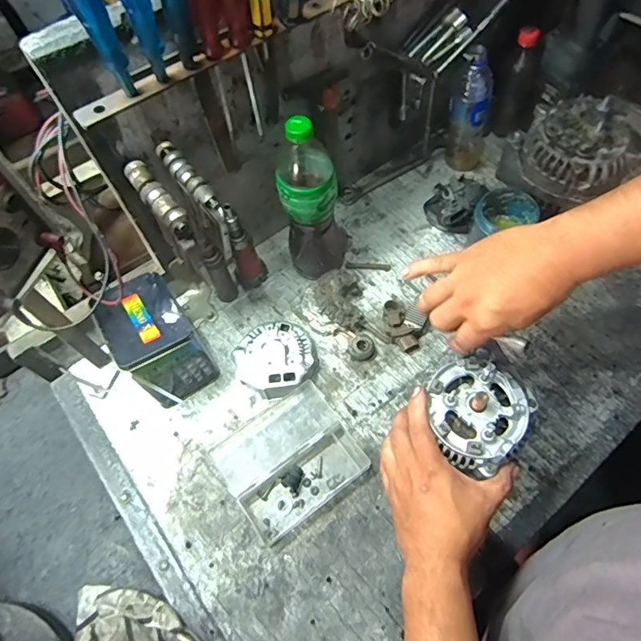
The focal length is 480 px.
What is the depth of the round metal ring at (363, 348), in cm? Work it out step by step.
Edges: (348, 348), (376, 348)
Actual span ≈ 4.0 cm
Span in pixels = 376 - 348 = 28 px
Distance from the camera = focal length * actual span / span in pixels = 480 * 4.0 / 28 = 68.6 cm
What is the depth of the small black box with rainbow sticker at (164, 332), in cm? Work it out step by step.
Edges: (112, 287), (181, 402)
Actual span ≈ 18.0 cm
Span in pixels = sqrt((181 - 112)^2 + (402 - 287)^2) = 134 px
Distance from the camera = focal length * actual span / span in pixels = 480 * 18.0 / 134 = 64.5 cm
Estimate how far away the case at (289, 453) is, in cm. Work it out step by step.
Edges: (234, 498), (342, 421)
Actual span ≈ 17.2 cm
Span in pixels = sqrt((342 - 234)^2 + (498 - 421)^2) = 133 px
Distance from the camera = focal length * actual span / span in pixels = 480 * 17.2 / 133 = 62.1 cm
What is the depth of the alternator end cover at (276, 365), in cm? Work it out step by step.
Edges: (234, 360), (318, 360)
Actual span ≈ 12.0 cm
Span in pixels = 318 - 234 = 84 px
Distance from the camera = focal length * actual span / span in pixels = 480 * 12.0 / 84 = 68.6 cm
